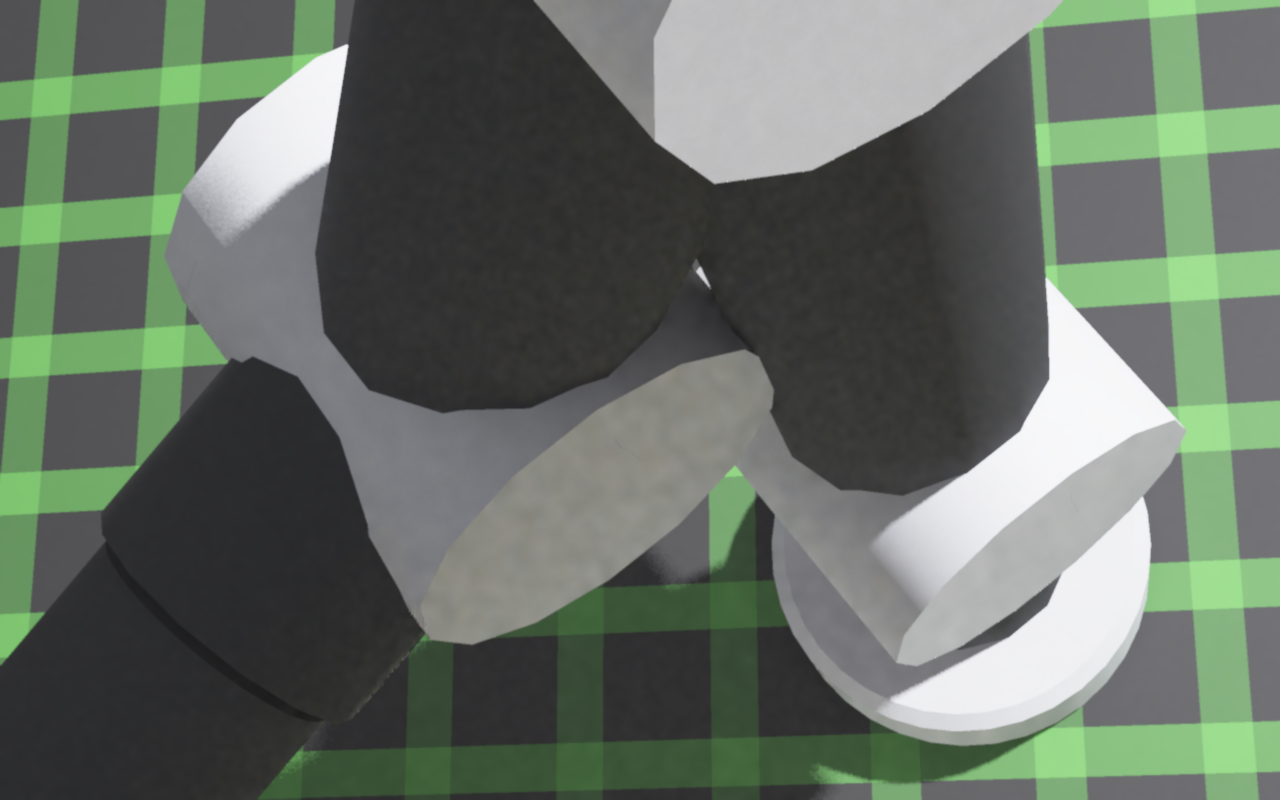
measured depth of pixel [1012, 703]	24.0 in
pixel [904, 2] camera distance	9.2 in
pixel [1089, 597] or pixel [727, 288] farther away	pixel [1089, 597]
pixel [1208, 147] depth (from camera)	26.7 in
